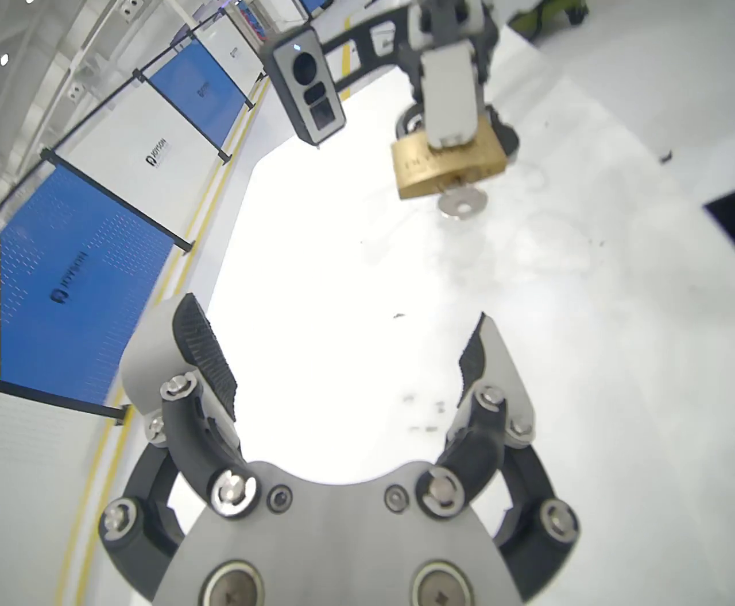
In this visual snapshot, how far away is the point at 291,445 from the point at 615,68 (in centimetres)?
187.2

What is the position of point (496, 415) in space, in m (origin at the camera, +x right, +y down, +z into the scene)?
(0.044, 0.032, 0.079)

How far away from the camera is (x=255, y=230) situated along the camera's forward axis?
0.52m

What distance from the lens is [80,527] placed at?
135.2 centimetres

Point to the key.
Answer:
(463, 201)

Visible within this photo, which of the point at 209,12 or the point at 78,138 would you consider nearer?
the point at 78,138

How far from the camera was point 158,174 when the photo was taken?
2384 millimetres

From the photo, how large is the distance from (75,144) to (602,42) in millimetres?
3291

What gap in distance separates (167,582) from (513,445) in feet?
0.29

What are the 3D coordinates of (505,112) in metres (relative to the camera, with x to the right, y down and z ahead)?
(0.193, -0.238, 0.322)

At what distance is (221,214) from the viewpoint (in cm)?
249.6

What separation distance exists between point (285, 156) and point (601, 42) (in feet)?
5.78

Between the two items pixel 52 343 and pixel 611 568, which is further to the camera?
pixel 52 343

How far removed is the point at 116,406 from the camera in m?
1.70

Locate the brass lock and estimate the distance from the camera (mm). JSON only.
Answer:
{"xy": [426, 171], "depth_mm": 116}

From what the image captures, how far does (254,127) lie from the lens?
3.31 meters

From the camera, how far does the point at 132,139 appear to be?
87.35 inches

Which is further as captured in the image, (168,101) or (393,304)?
(168,101)

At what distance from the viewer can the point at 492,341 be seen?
0.11m
